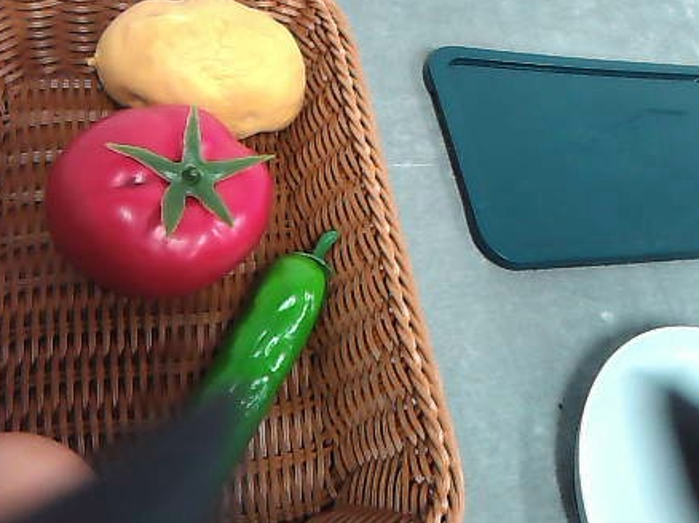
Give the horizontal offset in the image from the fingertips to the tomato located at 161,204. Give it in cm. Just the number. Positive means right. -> -10.8
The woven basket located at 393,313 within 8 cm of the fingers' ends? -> No
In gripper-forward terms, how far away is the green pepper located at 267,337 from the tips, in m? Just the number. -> 0.157
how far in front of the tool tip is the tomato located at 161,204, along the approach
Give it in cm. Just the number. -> 15.0
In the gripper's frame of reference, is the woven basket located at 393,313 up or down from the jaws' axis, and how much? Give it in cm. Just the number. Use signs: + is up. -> -7.3
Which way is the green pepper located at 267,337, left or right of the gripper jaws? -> left
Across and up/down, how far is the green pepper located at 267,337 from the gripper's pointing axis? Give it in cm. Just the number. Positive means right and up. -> [-7.6, -7.9]
